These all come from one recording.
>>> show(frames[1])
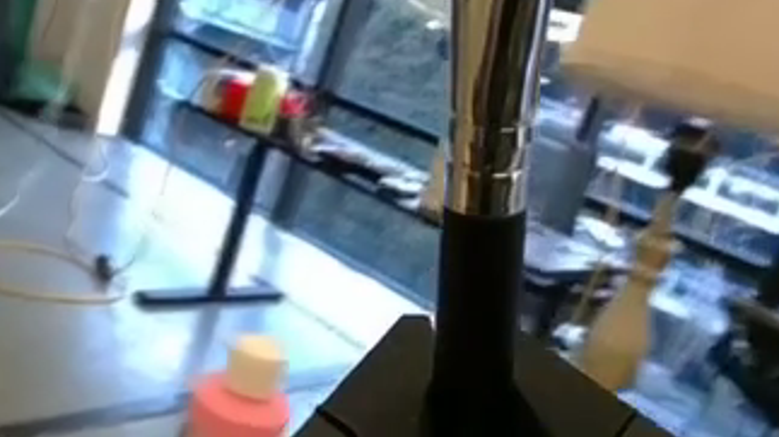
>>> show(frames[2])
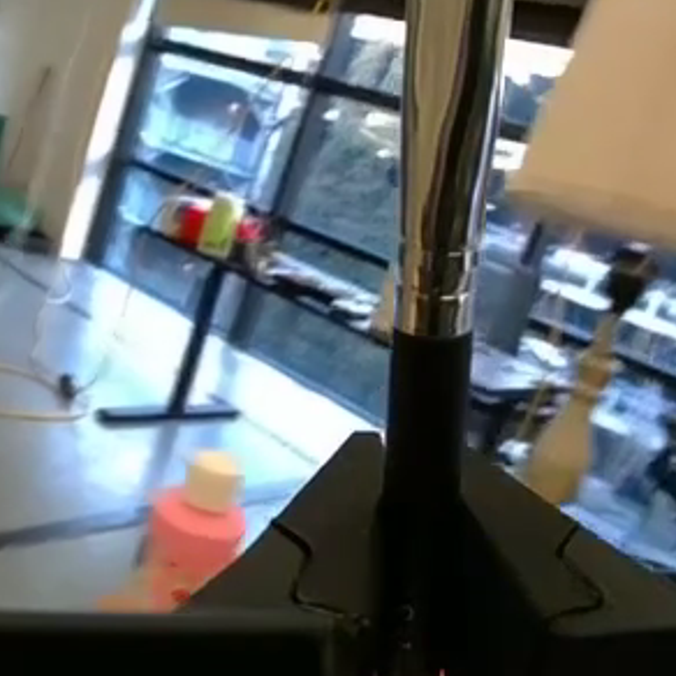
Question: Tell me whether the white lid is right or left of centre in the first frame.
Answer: left

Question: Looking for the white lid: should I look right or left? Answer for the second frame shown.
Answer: left

